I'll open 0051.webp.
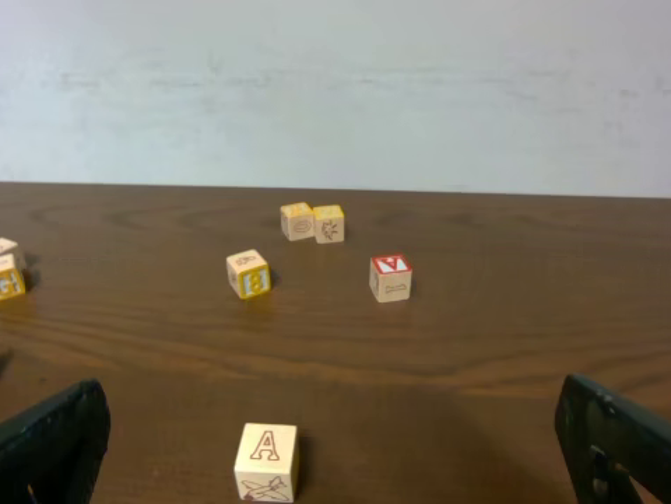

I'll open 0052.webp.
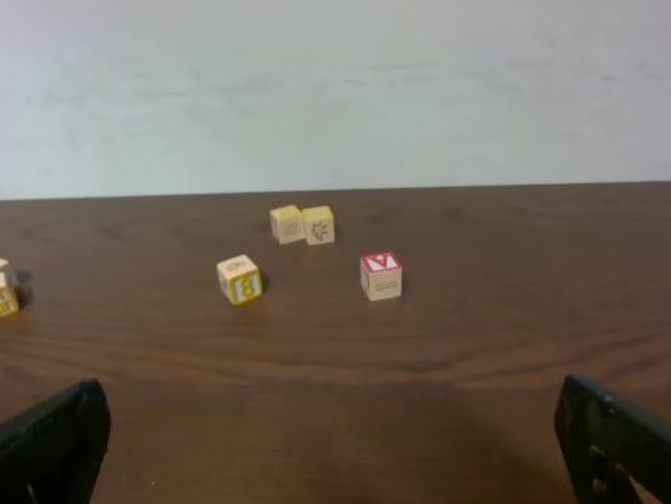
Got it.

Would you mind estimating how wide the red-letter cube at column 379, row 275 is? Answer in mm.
Probably around 35 mm.
